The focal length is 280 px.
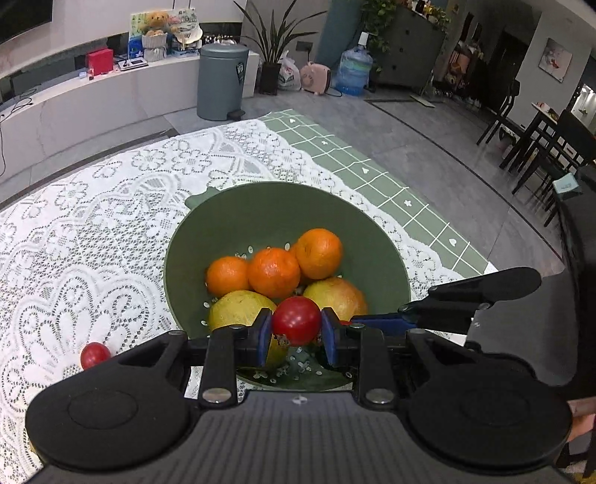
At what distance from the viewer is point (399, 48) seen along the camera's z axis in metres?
2.05

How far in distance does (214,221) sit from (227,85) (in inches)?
49.63

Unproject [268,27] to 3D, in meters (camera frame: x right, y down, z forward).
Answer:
(-0.203, -1.452, 1.390)

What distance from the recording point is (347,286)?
0.24 metres

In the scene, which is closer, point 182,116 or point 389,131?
point 182,116

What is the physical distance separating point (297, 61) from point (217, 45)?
1000 millimetres

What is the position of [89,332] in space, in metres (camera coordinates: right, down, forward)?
(-0.204, 0.081, 0.204)

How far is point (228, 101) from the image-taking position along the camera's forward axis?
4.140 ft

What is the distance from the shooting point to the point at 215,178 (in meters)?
0.38

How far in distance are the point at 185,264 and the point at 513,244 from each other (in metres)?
1.68

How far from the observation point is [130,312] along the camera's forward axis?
23.1 centimetres

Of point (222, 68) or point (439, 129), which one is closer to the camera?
point (222, 68)

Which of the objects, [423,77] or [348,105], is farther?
[423,77]

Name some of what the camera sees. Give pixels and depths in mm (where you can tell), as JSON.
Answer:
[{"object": "green bowl", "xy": [238, 209], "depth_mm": 261}, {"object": "white lace tablecloth", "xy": [93, 231]}]

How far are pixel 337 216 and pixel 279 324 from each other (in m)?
0.16

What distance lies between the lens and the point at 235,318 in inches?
7.65

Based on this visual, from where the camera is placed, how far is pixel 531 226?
148.7cm

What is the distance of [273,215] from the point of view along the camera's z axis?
283mm
